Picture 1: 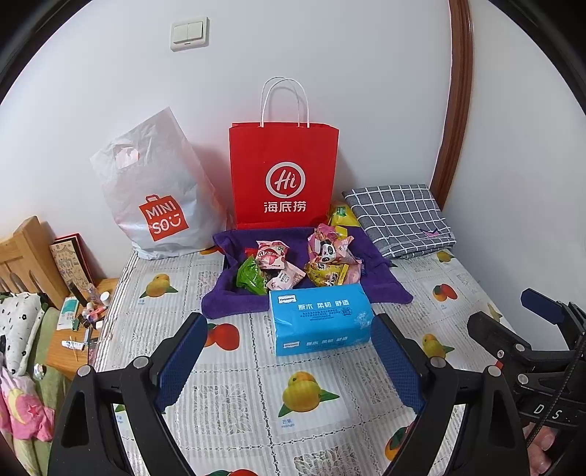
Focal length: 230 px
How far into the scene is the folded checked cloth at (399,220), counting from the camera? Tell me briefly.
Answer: The folded checked cloth at (399,220) sits about 585 millimeters away.
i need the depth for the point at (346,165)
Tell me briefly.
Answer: Close to 592 millimeters.
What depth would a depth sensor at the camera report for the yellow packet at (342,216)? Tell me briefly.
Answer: Approximately 574 millimeters.
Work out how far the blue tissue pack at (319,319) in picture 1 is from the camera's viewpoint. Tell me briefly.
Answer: That's 309 millimeters.
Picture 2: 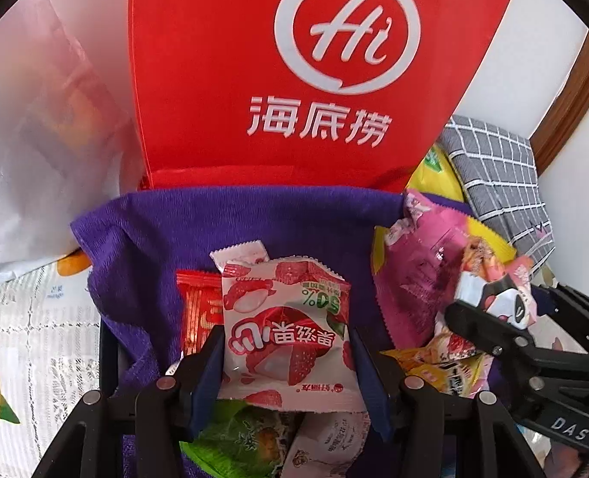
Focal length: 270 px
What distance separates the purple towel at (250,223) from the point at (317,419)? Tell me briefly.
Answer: About 135 millimeters, straight-line.
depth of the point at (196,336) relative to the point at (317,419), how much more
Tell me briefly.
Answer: The point at (196,336) is farther by 22 millimeters.
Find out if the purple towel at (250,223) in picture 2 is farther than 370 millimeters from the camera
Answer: Nope
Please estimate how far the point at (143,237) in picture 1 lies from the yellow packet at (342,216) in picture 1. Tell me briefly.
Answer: My estimate is 491 millimeters.
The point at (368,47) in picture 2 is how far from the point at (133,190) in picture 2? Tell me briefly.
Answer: Best guess: 193 millimeters.
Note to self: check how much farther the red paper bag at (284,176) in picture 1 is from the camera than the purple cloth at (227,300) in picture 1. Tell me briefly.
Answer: Around 98 millimeters deeper.
